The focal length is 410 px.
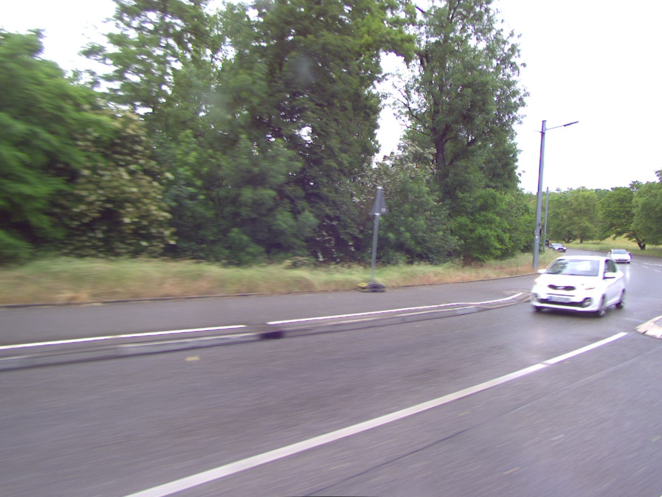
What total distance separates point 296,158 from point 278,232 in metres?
2.84

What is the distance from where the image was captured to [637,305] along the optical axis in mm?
11586

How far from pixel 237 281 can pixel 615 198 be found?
254ft

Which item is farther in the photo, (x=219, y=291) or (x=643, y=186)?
(x=643, y=186)

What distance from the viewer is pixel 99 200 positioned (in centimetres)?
1158

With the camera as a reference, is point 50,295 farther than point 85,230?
No

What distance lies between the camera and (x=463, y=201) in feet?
84.5

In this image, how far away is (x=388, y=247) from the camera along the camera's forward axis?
1836cm

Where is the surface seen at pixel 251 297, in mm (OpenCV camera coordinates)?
(-1795, 1058, 9237)

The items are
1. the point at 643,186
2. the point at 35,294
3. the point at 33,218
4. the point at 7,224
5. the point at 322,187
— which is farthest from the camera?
the point at 643,186

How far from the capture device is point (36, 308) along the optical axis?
7.01m

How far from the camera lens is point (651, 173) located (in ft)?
183

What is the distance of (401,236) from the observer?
18012 mm

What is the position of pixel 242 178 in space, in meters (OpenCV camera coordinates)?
(-3.11, -2.35, 14.35)

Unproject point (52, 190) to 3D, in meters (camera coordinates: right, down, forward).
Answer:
(-7.58, -1.51, 11.16)

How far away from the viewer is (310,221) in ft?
48.5

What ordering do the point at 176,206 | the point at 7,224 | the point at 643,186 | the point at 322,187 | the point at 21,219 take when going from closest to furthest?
the point at 7,224
the point at 21,219
the point at 176,206
the point at 322,187
the point at 643,186

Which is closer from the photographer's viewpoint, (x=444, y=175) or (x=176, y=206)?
(x=176, y=206)

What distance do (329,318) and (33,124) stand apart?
770cm

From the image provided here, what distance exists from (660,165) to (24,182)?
7052cm

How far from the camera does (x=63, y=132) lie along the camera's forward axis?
10.3 m

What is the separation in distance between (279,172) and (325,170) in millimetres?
3014

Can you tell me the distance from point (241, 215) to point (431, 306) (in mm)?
8336
